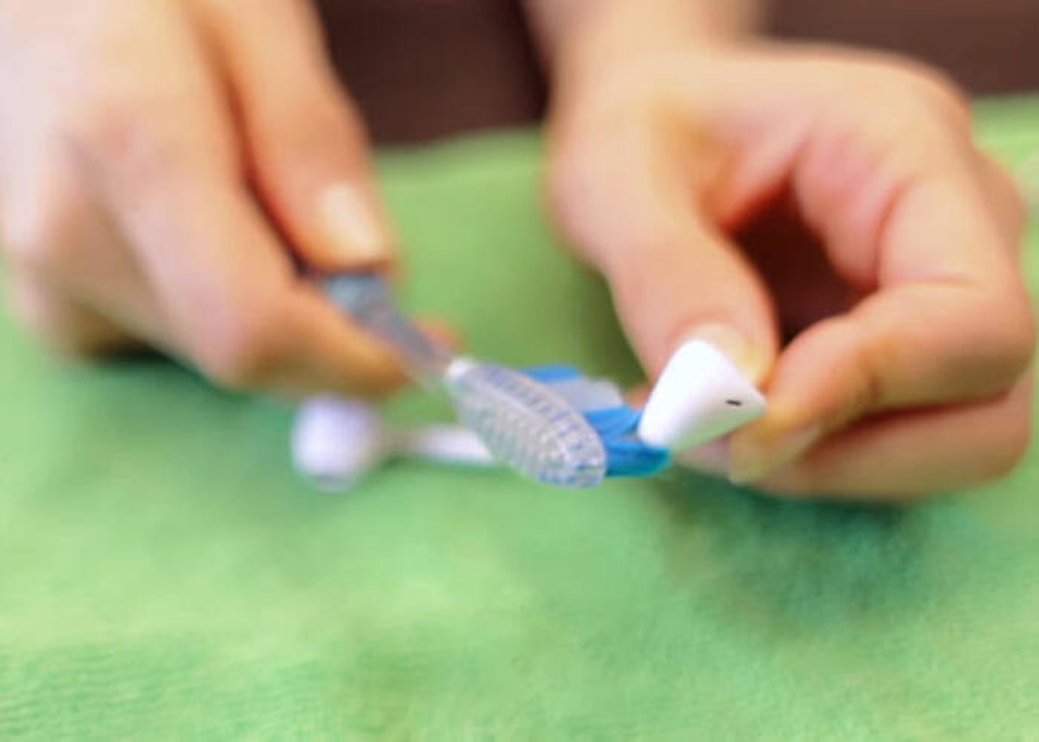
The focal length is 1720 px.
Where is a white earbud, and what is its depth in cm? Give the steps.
Location: (368, 442)
Opposite edges: (293, 438), (486, 448)
Apparent size = √((486 - 293)² + (448 - 438)²) = 193 px
Actual size ≈ 3.7 cm
Depth = focal length · actual size / apparent size = 1720 · 3.7 / 193 = 33.0 cm
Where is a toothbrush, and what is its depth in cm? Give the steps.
Location: (484, 392)
Opposite edges: (321, 279), (600, 478)
Apparent size = √((600 - 321)² + (478 - 279)²) = 343 px
Actual size ≈ 5.6 cm
Depth = focal length · actual size / apparent size = 1720 · 5.6 / 343 = 28.1 cm
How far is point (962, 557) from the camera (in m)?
0.291
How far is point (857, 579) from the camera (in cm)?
28.6
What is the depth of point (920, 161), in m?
0.304
